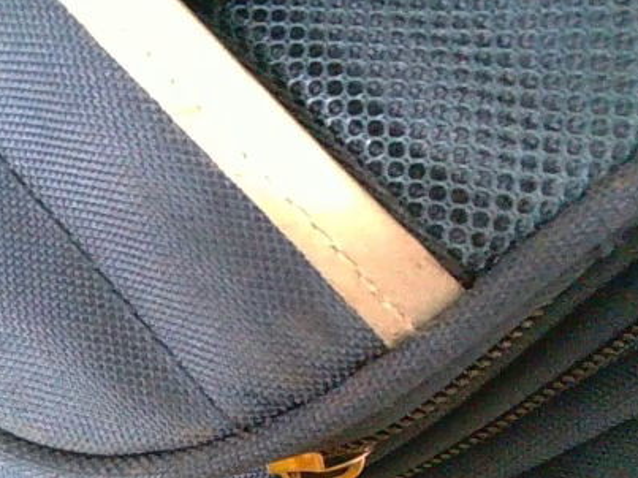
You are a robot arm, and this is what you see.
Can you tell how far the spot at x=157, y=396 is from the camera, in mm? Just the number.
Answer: 80
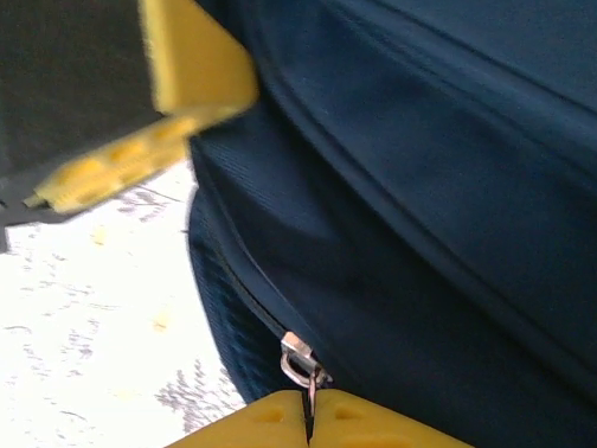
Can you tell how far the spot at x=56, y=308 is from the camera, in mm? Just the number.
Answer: 245
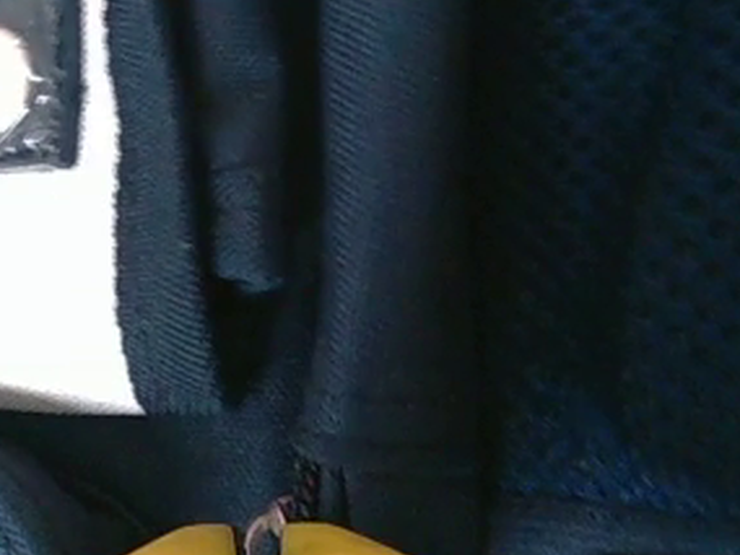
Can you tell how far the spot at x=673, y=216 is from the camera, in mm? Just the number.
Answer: 116
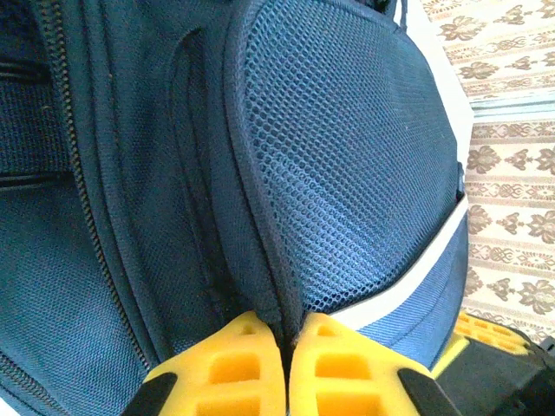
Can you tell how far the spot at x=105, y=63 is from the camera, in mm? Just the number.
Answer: 99
